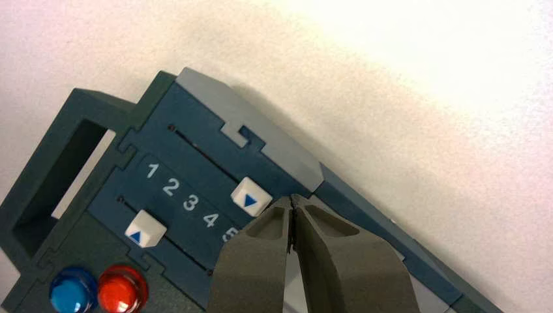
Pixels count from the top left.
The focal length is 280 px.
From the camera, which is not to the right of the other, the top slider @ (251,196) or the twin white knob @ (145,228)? The twin white knob
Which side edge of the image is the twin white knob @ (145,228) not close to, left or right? Right
